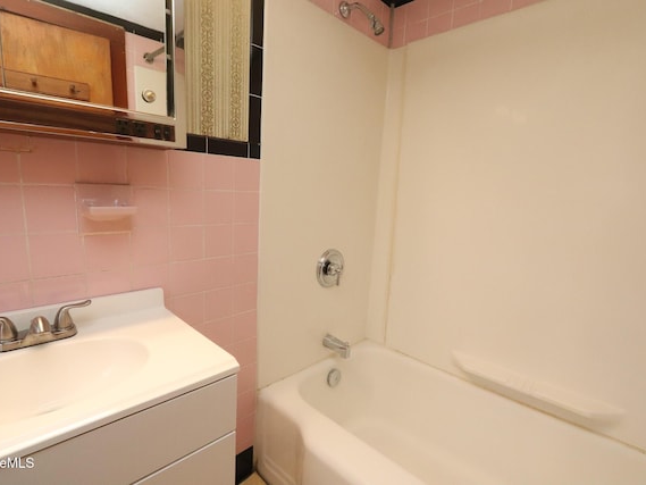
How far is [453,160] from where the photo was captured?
150cm

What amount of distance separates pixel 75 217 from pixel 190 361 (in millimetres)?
498

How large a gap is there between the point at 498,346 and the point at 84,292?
1572mm

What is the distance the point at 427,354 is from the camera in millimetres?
1668

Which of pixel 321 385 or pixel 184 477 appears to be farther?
pixel 321 385

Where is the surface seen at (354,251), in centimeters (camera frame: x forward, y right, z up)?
(170, 16, -5)

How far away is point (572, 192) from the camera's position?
4.04ft

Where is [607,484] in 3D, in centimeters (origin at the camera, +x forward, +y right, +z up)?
(119, 101, -86)

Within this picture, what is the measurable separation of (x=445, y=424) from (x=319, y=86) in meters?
1.63

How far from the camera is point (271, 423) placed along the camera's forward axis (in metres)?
1.29

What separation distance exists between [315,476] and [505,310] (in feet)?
3.28

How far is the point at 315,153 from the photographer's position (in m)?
1.37

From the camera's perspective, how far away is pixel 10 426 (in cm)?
52

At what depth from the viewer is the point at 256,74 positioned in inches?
44.4

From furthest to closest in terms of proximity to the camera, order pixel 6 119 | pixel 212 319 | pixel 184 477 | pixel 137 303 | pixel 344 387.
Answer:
pixel 344 387, pixel 212 319, pixel 137 303, pixel 184 477, pixel 6 119

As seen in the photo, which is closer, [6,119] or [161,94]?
[6,119]

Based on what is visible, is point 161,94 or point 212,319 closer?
point 161,94

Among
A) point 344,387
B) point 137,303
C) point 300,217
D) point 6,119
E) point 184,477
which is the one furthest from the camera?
point 344,387

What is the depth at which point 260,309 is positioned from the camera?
1.31 m

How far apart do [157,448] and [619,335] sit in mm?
1493

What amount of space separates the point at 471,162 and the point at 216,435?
1396mm

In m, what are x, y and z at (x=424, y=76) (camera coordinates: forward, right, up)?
(1.55, 0.48, 0.78)

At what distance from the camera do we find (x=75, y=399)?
755mm
